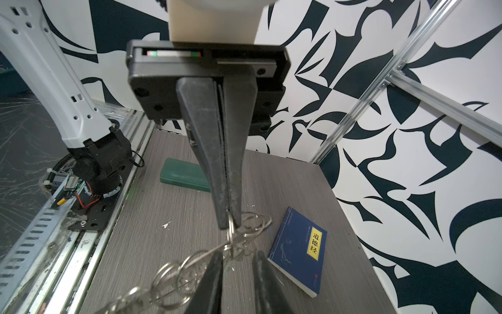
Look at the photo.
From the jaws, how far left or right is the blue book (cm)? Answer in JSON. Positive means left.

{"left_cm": -15.4}

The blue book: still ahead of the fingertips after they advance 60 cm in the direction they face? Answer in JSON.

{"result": false}

